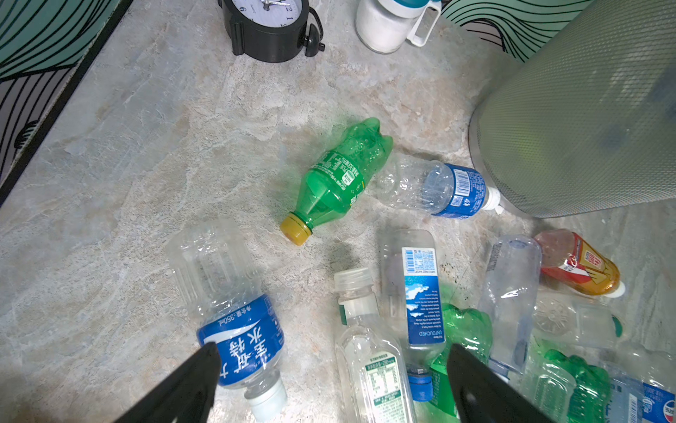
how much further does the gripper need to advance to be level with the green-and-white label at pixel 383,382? 66 millimeters
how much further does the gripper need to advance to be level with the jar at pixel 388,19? 338 millimeters
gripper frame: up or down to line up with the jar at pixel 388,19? up
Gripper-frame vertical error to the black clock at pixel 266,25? 151 millimeters up
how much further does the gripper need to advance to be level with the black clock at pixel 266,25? 285 millimeters
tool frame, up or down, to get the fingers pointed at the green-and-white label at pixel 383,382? down
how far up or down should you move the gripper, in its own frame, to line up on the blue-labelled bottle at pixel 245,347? 82 millimeters down
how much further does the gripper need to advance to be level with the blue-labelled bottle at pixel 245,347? 64 millimeters
